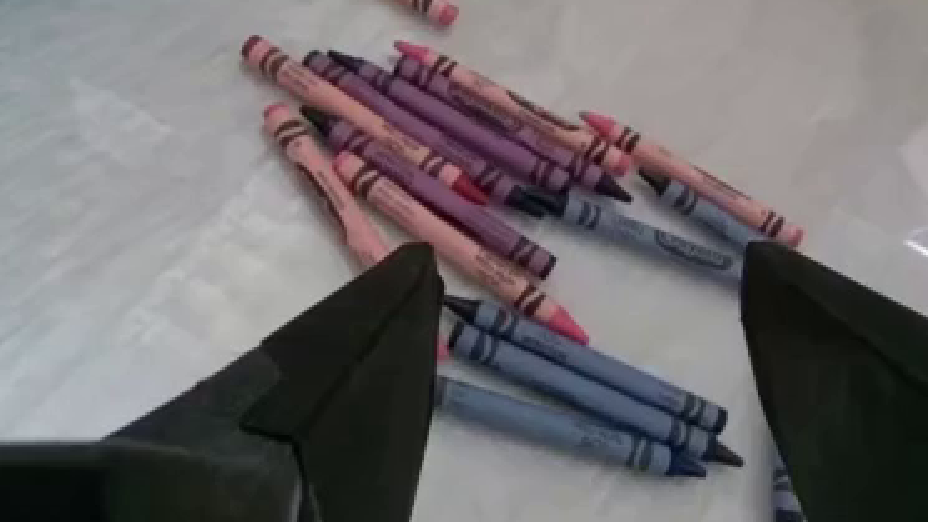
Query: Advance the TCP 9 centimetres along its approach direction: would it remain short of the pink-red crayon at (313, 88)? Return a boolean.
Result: True
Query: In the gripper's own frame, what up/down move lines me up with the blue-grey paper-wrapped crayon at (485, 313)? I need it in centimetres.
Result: Down 6.3 centimetres.
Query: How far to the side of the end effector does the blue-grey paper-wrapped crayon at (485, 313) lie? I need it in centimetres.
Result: Left 1.9 centimetres.
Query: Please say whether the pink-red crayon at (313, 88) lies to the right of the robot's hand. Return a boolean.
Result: False
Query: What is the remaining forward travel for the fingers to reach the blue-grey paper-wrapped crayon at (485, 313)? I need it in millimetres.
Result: 95 millimetres.
